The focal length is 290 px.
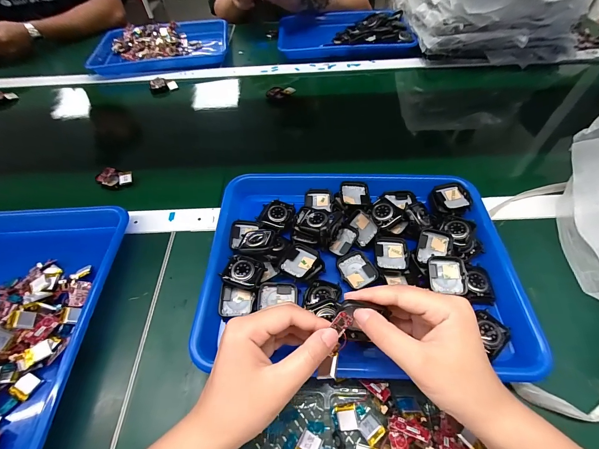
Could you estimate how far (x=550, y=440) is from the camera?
18.7 cm

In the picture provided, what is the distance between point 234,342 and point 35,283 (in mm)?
276

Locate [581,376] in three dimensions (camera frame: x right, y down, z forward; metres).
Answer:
(0.280, 0.151, 0.284)

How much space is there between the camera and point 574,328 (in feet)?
1.028

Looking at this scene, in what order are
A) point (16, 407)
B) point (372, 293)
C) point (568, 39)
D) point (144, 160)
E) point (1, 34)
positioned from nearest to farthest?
point (372, 293) < point (16, 407) < point (568, 39) < point (1, 34) < point (144, 160)

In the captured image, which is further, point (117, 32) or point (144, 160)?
point (144, 160)

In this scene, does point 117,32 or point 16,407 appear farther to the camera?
point 117,32

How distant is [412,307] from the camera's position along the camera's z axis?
0.698 ft

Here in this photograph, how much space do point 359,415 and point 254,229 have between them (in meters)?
0.225

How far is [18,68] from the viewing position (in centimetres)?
78.5

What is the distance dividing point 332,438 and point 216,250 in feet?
0.690

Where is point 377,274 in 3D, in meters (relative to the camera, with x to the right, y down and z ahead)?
(0.086, 0.055, 0.314)

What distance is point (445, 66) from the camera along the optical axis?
640 mm

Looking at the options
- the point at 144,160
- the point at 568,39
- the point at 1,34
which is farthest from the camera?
the point at 144,160

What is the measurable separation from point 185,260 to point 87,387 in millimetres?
159

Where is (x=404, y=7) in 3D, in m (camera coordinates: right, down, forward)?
(0.273, -0.561, 0.742)

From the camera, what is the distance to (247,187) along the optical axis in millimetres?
383

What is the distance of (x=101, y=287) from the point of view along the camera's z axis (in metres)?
0.325

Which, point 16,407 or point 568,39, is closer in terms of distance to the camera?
point 16,407

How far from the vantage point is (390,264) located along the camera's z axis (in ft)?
1.040

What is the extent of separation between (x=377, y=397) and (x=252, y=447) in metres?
0.117

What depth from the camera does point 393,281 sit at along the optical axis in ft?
1.034

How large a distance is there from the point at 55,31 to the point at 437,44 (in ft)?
3.263
